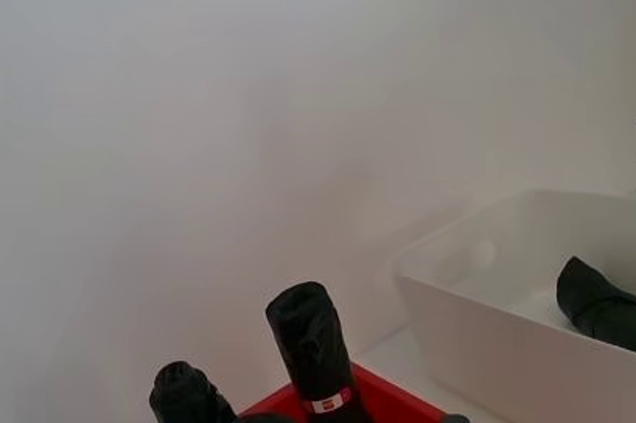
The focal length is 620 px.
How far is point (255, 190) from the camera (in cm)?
54.6
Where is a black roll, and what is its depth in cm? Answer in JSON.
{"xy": [302, 314], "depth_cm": 39.2}
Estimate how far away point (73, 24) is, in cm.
45.1
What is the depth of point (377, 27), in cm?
57.6
